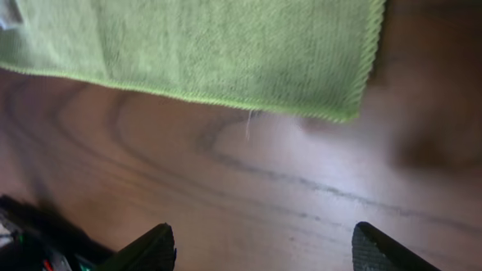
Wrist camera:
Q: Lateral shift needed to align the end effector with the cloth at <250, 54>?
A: 4 mm to the left
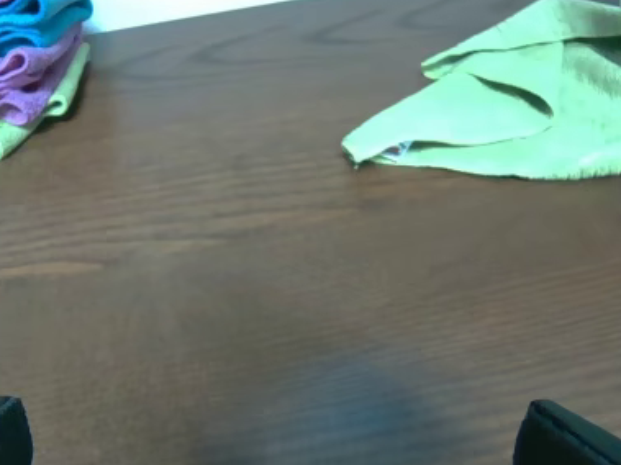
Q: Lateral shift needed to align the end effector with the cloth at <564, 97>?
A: 215 mm to the right
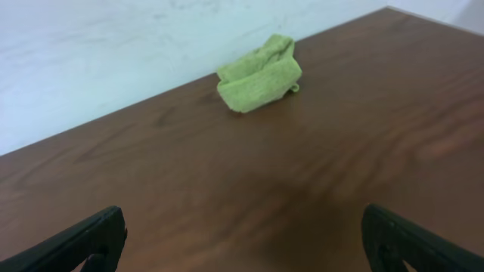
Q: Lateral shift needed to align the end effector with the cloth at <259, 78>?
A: 28 mm to the right
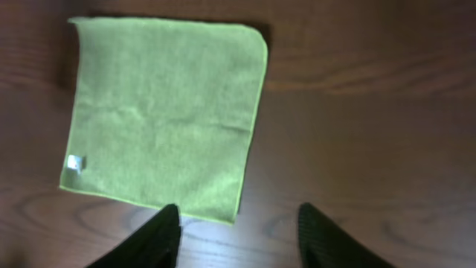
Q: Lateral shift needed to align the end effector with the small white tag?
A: 276 mm to the left
